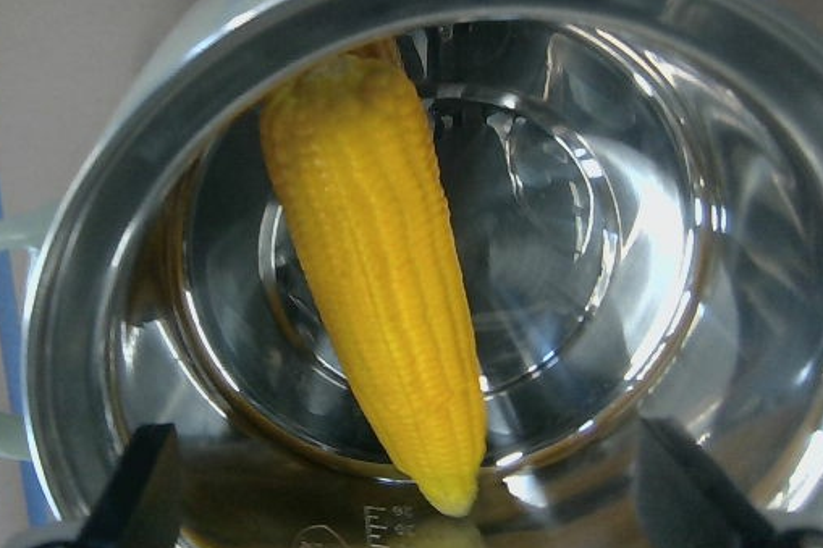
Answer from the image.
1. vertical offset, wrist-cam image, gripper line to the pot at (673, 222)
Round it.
A correction of 3 cm up.
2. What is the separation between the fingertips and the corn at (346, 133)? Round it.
Close to 8 cm.
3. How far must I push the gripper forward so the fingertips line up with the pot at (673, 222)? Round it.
The pot at (673, 222) is 11 cm ahead.
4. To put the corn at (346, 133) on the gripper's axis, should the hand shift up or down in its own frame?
Move up.
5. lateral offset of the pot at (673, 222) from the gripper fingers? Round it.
My estimate is 10 cm to the right.
